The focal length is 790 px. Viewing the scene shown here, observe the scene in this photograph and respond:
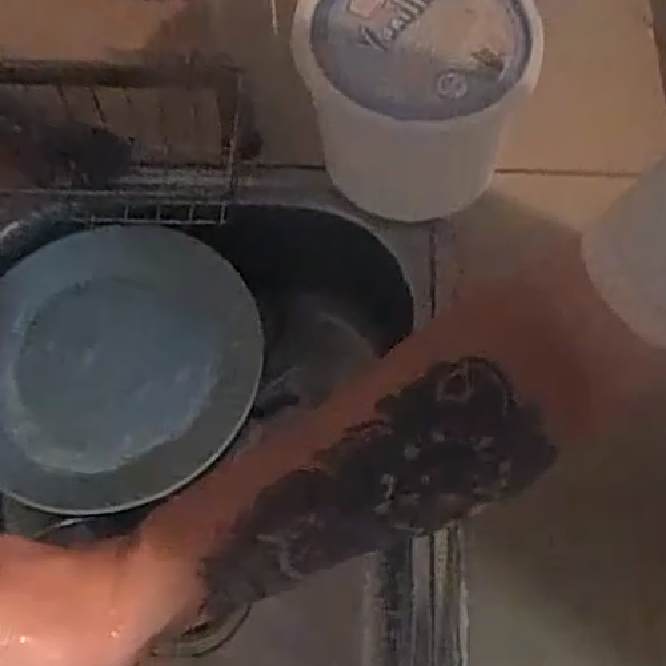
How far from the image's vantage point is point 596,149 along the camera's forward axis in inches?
32.46

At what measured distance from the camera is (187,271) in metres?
0.655

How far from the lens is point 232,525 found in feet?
1.102

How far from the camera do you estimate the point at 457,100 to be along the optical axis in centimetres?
50.8

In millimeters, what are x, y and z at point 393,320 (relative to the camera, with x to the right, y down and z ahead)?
(55, -11, 710)

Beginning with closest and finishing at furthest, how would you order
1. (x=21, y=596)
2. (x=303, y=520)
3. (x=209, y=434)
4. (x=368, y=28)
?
(x=21, y=596), (x=303, y=520), (x=368, y=28), (x=209, y=434)

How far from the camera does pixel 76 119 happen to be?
0.604 m

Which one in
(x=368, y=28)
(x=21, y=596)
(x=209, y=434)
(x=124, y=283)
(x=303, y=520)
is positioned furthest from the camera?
(x=124, y=283)

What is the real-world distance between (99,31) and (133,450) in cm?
40.6

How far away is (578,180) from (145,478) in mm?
399

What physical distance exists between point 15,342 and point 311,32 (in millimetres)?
320

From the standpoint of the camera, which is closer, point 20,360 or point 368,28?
point 368,28

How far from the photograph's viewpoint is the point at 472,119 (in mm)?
503

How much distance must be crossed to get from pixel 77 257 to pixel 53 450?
157 mm

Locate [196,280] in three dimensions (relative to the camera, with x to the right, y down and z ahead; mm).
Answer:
(-109, -43, 654)

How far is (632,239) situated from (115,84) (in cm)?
42.4

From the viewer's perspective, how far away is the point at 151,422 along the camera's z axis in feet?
1.972

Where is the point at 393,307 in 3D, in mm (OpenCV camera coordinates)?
(55, -23, 704)

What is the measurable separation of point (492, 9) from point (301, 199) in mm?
206

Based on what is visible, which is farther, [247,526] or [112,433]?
[112,433]

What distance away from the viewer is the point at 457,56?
0.516 m

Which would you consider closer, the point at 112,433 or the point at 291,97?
the point at 112,433

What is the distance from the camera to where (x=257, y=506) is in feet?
1.109
